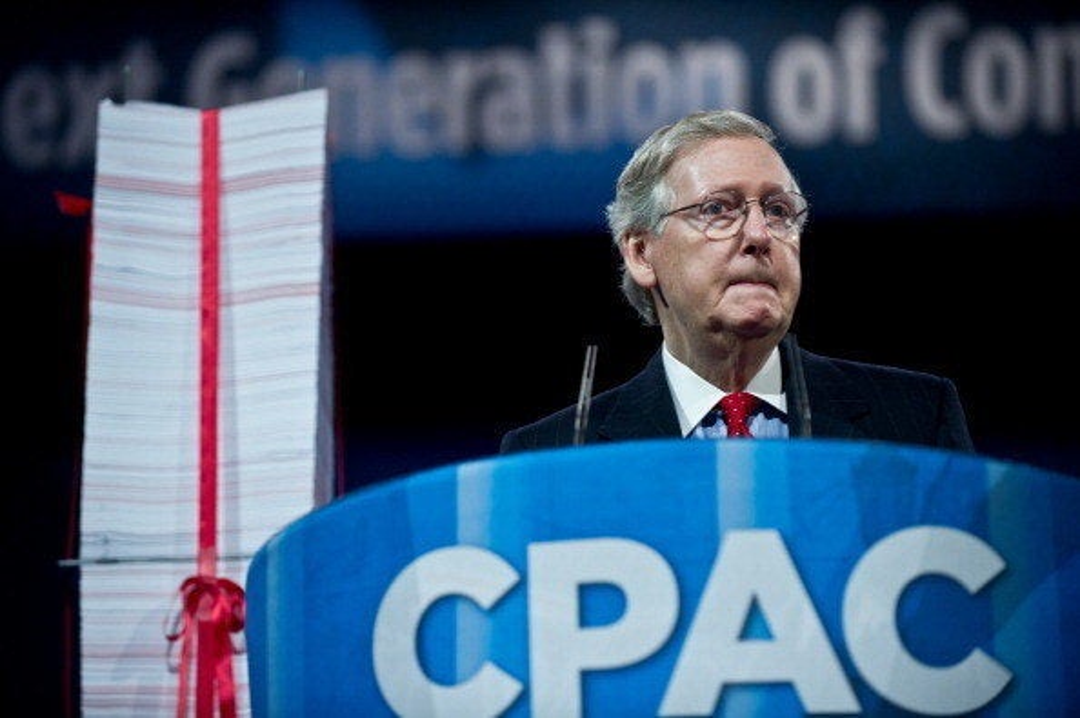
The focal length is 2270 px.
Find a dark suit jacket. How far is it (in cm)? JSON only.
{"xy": [824, 393], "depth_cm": 207.1}
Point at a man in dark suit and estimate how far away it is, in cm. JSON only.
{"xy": [733, 311], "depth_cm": 200.1}
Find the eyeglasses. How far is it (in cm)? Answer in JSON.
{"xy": [737, 211], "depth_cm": 203.2}
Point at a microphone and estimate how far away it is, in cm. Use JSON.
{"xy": [795, 388], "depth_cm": 190.0}
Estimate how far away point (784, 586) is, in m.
1.449
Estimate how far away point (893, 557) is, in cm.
145.6
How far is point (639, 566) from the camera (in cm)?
145.9
